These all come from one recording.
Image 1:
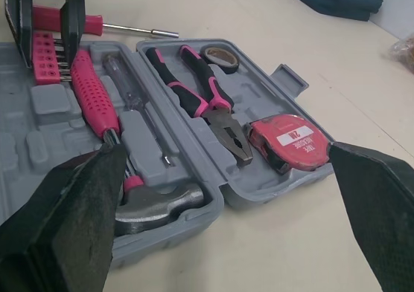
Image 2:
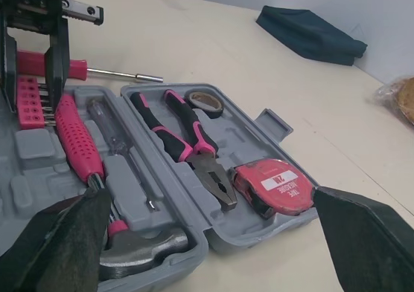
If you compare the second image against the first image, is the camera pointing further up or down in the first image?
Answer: down
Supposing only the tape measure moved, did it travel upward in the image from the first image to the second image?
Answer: no
